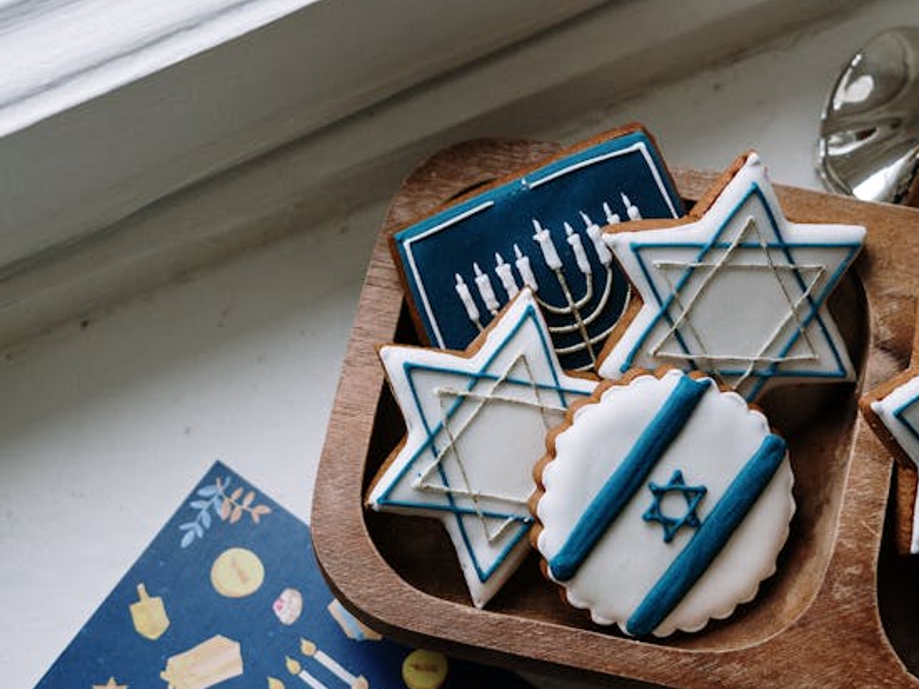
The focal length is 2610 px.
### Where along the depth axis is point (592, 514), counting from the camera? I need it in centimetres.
67.7 cm

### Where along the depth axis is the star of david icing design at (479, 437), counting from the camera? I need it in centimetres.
69.2 cm

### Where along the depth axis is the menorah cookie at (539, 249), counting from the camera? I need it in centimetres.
71.7 cm

